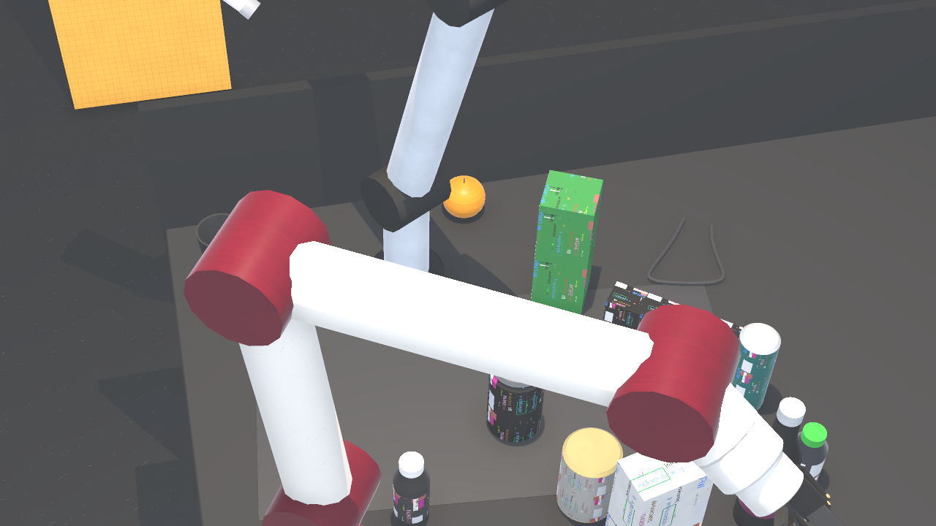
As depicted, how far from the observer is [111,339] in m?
3.021

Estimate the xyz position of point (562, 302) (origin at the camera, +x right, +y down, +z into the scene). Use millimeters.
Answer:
(134, 55, 1964)

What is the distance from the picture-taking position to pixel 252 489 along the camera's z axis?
69.75 inches

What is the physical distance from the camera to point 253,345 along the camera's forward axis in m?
1.292

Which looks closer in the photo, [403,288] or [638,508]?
[403,288]

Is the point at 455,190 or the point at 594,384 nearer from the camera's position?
the point at 594,384

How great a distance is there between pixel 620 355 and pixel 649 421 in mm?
65

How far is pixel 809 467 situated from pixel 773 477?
20.18 inches

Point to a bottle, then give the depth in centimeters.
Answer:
[411, 491], 167.4 centimeters

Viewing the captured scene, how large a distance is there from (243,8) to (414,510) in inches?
31.18

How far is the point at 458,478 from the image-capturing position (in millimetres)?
1789

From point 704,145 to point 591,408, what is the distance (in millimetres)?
675

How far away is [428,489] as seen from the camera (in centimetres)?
169.6

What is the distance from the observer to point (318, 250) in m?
1.273

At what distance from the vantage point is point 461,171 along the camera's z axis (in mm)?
2273

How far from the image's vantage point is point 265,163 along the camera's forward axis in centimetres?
216.0

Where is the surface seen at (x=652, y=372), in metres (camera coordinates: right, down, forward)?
(0.164, 0.097, 1.235)
